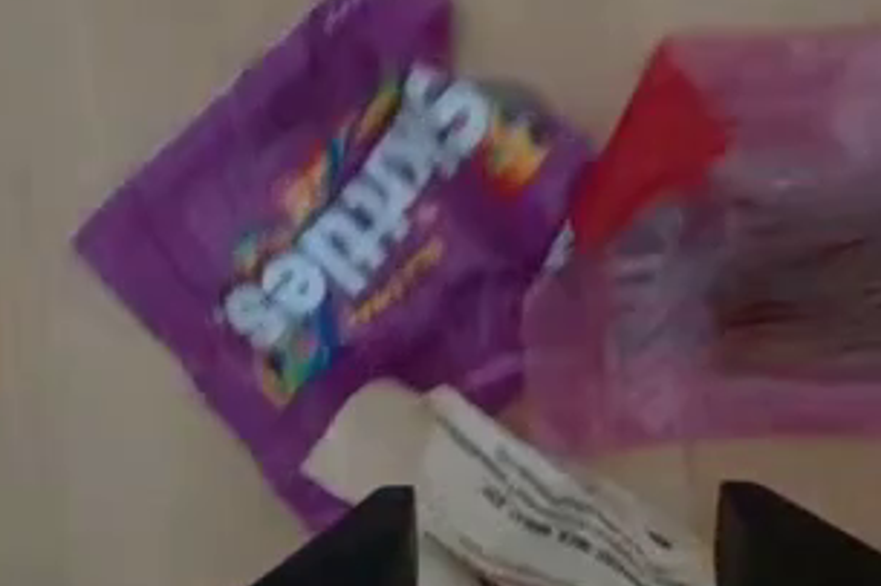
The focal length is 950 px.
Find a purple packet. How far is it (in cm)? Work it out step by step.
Location: (322, 241)
Edges: (200, 389), (528, 102)
Size in the image = √((528 - 200)² + (389 - 102)²) = 436 px
Real size ≈ 7.4 cm
Depth = focal length · real size / size in the image = 950 · 7.4 / 436 = 16.1 cm
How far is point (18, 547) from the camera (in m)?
0.171
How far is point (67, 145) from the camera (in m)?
0.167
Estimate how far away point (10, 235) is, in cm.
16.9
